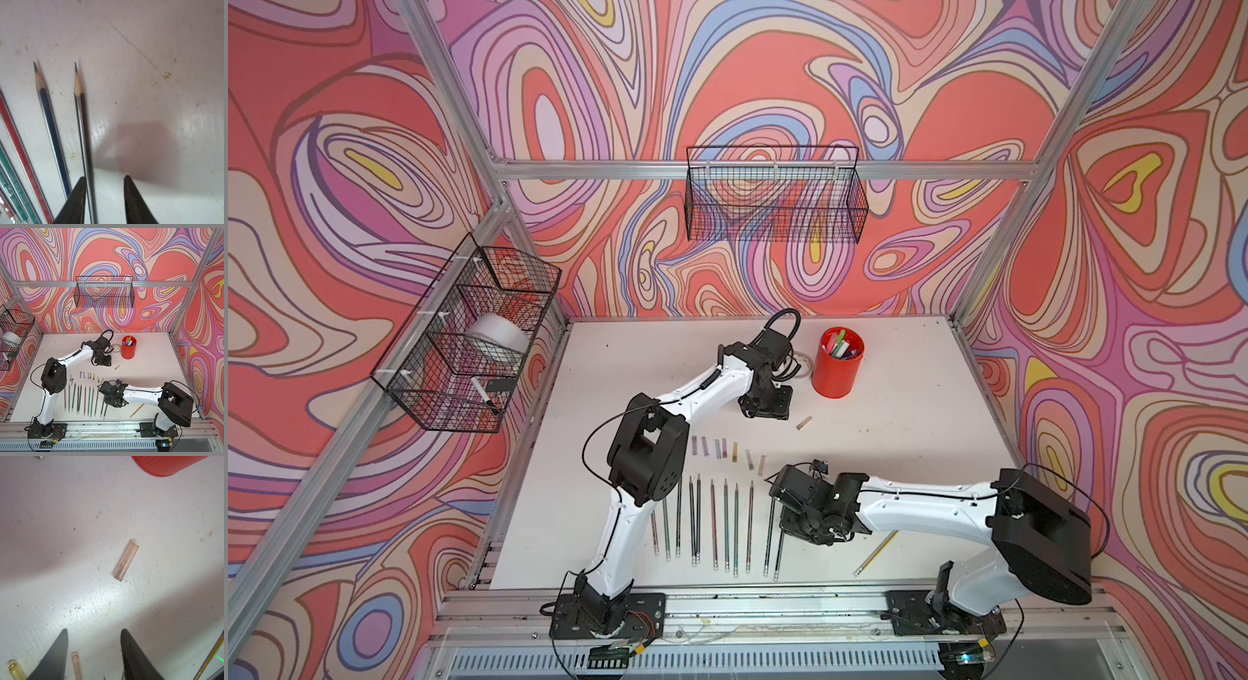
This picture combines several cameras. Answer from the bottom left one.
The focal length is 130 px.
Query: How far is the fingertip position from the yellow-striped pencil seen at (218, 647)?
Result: roughly 347 millimetres
